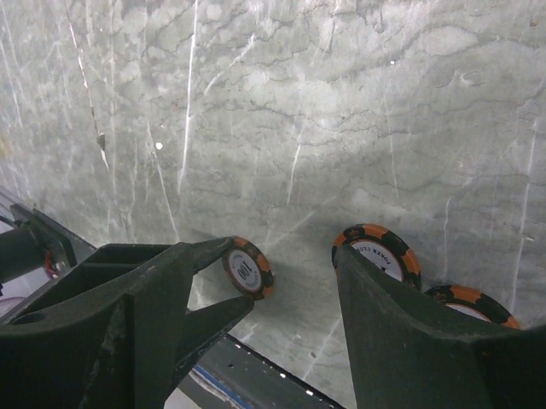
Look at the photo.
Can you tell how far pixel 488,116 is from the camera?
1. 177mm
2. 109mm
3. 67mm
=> 2.
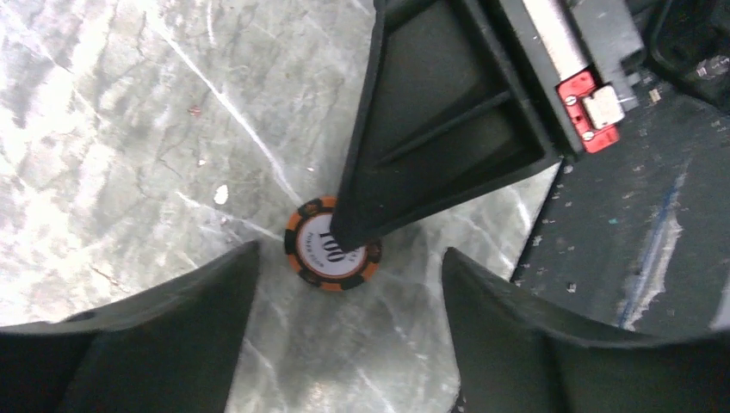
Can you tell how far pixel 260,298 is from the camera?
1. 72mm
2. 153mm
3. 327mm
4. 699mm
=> 2.
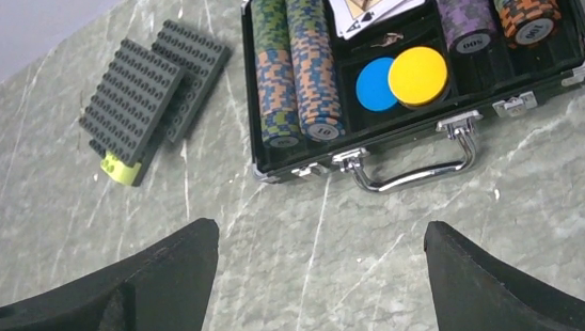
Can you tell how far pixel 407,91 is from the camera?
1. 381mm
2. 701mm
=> 1.
